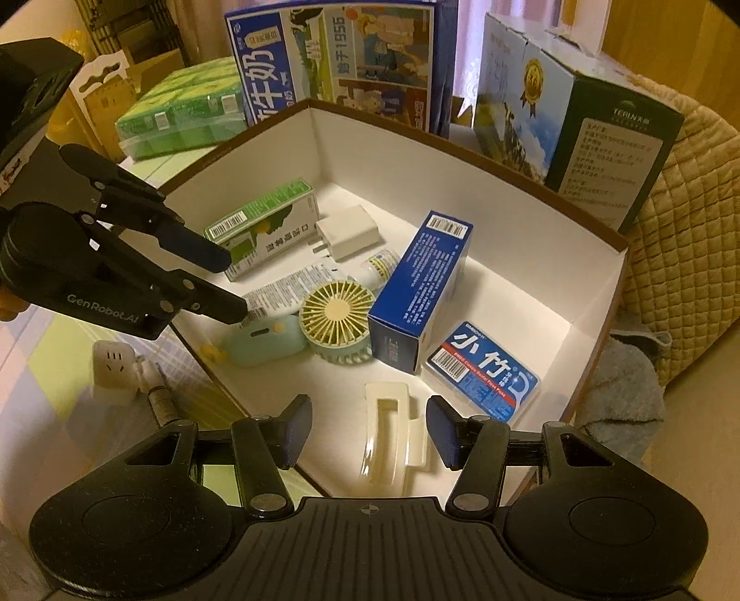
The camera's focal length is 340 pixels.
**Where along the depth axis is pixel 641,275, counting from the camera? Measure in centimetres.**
Approx. 43.9 centimetres

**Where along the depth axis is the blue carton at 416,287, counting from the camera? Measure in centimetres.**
Approx. 24.3 centimetres

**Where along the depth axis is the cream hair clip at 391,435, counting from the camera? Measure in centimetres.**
Approx. 25.1 centimetres

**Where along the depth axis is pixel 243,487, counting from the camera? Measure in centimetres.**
Approx. 6.2 centimetres

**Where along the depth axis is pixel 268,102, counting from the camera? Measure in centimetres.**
Approx. 40.5 centimetres

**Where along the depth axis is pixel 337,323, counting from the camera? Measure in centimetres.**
Approx. 26.7 centimetres

